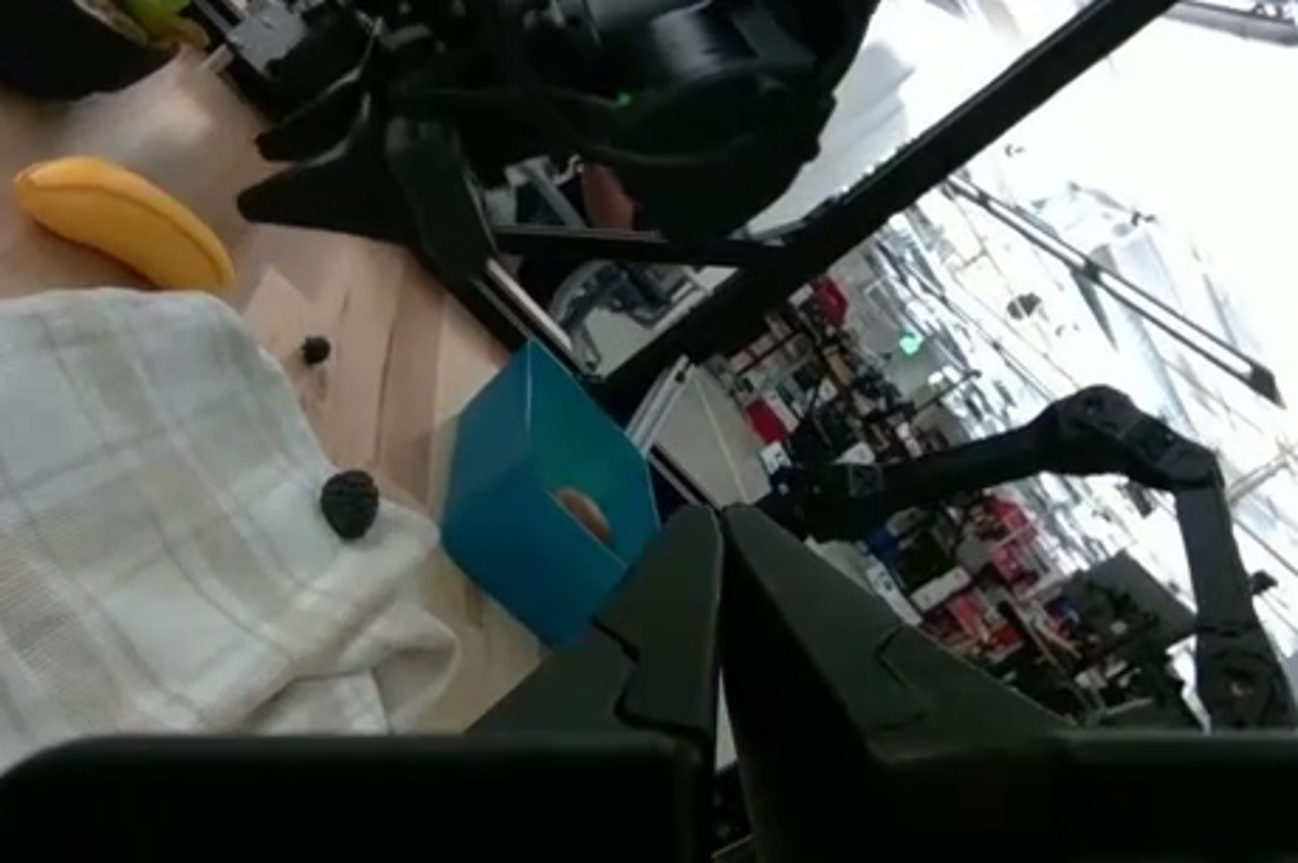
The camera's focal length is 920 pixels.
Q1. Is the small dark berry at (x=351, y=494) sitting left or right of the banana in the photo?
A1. Right

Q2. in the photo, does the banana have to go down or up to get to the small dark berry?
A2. Down

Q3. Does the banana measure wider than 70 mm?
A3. No

